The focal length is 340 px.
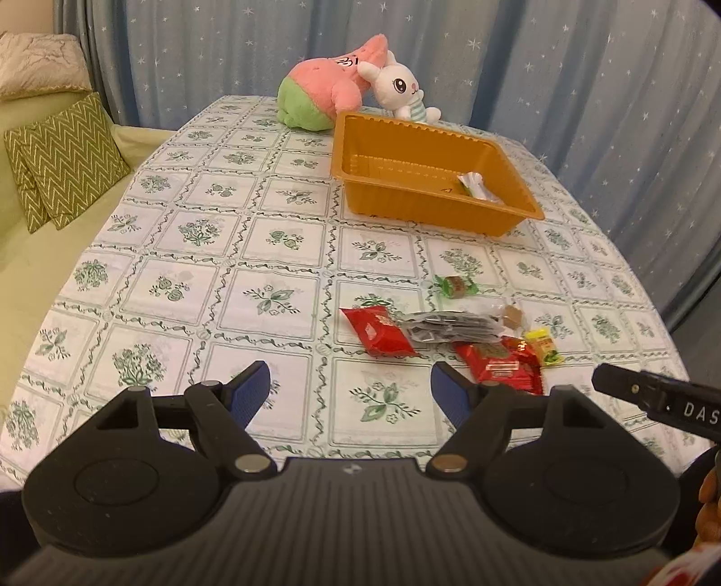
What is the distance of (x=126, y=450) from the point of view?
0.06 m

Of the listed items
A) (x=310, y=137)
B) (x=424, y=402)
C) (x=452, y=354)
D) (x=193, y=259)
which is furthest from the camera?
(x=310, y=137)

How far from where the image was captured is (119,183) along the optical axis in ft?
3.13

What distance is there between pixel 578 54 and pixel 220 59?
1061 mm

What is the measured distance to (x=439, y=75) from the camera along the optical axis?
714mm

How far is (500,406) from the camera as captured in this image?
0.08 meters

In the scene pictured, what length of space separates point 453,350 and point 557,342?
0.437ft

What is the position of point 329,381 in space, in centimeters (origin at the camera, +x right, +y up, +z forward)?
(-1.7, -7.5, 25.6)

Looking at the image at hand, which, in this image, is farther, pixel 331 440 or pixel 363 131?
pixel 363 131

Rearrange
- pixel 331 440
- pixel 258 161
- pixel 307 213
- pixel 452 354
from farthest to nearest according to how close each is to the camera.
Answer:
1. pixel 258 161
2. pixel 307 213
3. pixel 452 354
4. pixel 331 440

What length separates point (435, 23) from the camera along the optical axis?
0.65 m

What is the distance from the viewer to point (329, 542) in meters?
0.04

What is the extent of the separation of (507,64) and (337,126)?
634mm

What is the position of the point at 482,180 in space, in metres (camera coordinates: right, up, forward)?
(0.202, 0.162, 0.475)

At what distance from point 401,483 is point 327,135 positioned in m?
0.60

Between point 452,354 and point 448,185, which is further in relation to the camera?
point 448,185

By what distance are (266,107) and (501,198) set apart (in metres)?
0.53

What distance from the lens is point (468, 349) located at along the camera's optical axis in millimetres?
271

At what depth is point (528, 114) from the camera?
2.484ft

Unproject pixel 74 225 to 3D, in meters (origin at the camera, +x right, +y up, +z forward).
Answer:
(-0.887, 0.193, 0.792)

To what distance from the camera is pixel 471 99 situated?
71.4 centimetres

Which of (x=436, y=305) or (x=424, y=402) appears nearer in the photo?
(x=424, y=402)

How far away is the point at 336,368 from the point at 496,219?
0.28 meters
